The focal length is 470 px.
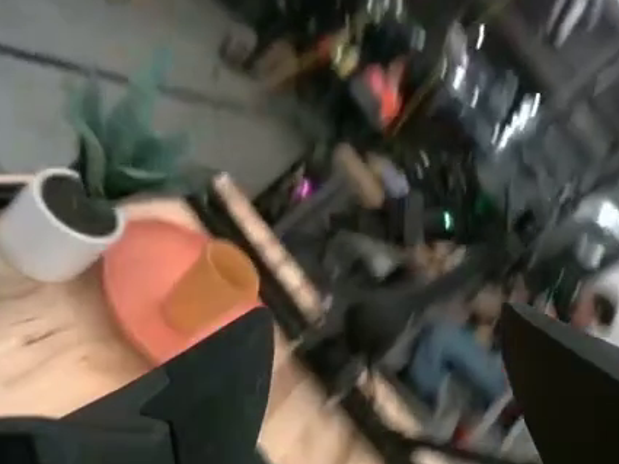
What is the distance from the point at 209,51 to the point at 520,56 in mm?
2668

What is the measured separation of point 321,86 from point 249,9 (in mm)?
1113

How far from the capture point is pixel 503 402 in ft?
7.00

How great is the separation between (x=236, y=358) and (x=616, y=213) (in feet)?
14.61

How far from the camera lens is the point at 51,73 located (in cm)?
226.3

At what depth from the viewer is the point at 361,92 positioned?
3954 mm

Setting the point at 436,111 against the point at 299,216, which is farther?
the point at 436,111

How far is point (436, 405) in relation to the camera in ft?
7.24

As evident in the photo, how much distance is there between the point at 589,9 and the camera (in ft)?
11.94

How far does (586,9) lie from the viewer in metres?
3.64

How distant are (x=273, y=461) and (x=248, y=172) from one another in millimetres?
2729

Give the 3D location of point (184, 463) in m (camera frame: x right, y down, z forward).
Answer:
(-0.016, 0.031, 0.062)

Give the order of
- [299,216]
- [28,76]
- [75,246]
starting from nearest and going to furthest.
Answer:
[75,246], [28,76], [299,216]

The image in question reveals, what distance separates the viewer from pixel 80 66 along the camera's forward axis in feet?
8.17

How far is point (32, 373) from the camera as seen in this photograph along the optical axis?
0.42 metres

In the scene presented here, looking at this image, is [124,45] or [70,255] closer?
[70,255]

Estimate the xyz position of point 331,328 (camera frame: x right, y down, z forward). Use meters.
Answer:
(0.039, 0.167, 0.814)

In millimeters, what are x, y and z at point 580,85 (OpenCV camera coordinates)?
(2231, -1212, 3742)

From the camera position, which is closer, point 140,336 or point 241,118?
point 140,336

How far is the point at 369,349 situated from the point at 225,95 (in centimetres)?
334.3

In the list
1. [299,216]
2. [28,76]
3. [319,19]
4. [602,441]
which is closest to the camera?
[602,441]

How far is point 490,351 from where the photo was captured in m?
2.33

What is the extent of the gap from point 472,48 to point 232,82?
2075mm
